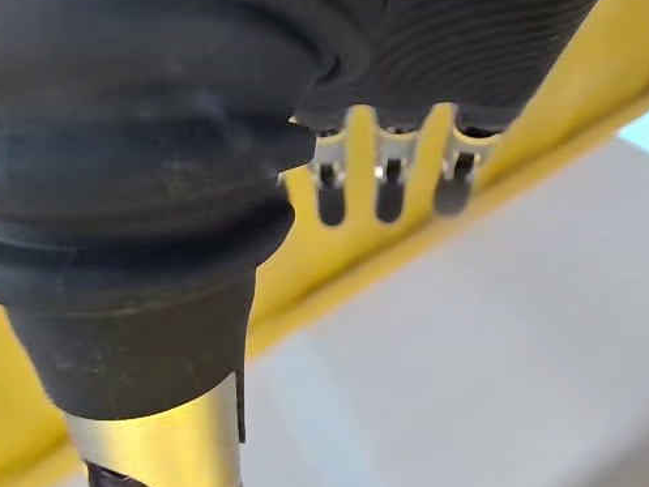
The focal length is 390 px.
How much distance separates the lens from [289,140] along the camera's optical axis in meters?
0.063

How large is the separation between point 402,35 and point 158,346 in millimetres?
63

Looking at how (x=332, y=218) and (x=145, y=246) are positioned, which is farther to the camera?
(x=332, y=218)

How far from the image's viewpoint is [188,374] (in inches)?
2.76

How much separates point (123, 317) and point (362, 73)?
0.056 m

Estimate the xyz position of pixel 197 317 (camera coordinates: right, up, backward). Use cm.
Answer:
(-2.0, -1.2, -6.3)

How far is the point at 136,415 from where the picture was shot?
0.071 meters

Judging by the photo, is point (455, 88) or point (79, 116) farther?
point (455, 88)

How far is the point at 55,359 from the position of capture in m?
0.062

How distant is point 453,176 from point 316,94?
11.1cm

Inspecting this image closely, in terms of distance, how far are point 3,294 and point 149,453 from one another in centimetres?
4.1

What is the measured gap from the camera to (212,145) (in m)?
0.054

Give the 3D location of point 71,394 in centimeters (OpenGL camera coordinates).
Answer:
(-4.3, -2.6, -6.7)

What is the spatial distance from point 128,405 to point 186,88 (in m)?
0.055

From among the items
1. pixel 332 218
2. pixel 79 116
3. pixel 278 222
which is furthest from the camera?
pixel 332 218

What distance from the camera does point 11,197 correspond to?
0.159 ft

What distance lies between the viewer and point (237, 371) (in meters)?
0.080

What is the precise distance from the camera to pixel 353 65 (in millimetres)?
68

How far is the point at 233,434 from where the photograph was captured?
88mm

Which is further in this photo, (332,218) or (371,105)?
(332,218)

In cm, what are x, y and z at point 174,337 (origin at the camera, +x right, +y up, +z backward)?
(-2.4, -1.5, -6.4)

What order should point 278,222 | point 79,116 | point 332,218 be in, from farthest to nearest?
point 332,218
point 278,222
point 79,116
